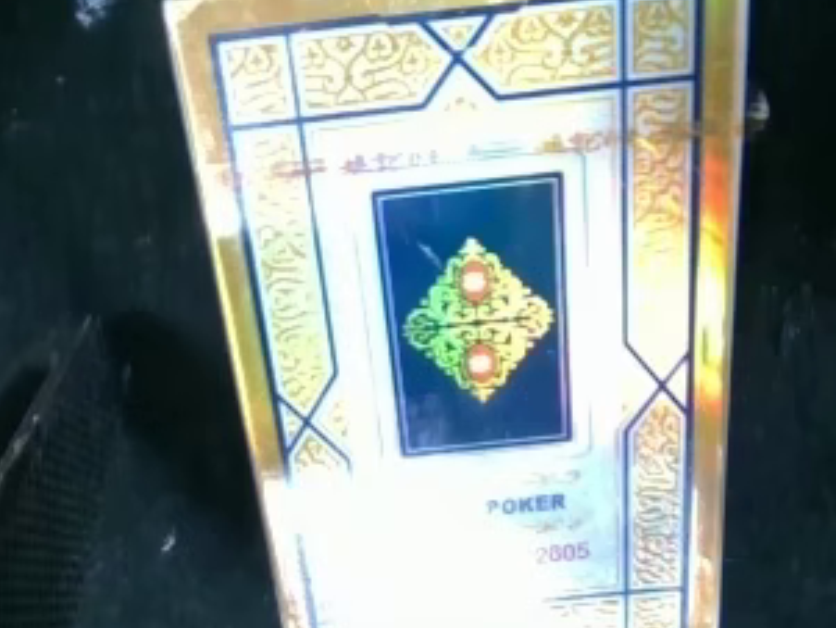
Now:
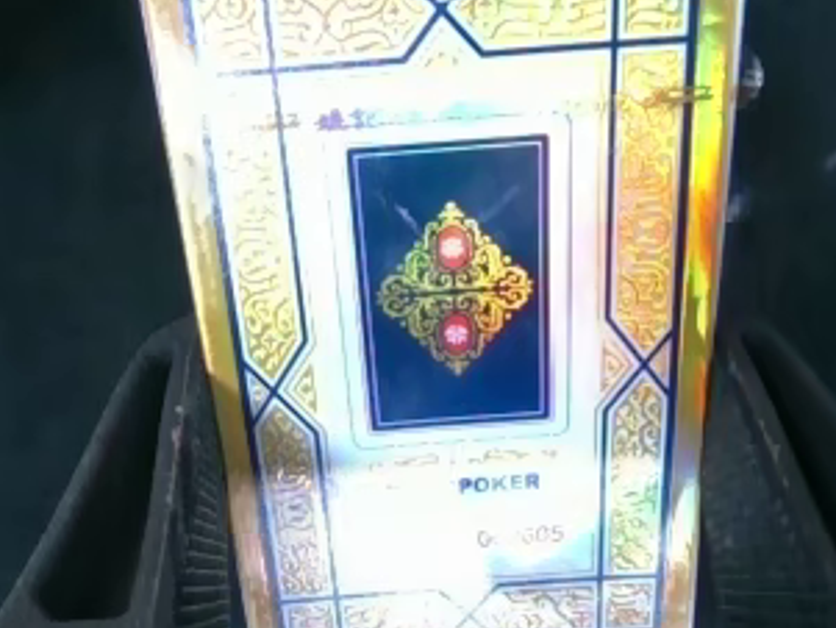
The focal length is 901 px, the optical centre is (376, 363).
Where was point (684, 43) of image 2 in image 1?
moved
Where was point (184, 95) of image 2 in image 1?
moved
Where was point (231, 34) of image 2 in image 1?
moved
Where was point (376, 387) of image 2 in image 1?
moved
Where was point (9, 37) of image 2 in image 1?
out of view
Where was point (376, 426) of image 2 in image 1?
moved
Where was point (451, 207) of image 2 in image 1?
moved
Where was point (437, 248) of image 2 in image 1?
moved
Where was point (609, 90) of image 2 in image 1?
moved
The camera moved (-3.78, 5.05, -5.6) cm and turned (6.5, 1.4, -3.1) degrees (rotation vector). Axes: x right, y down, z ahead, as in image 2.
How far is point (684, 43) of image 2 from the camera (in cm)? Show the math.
Match in image 1: it moved, so can't triangulate
Estimated depth: about 8.2 cm
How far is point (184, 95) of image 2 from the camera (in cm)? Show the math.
Match in image 1: it moved, so can't triangulate
Estimated depth: about 8.5 cm
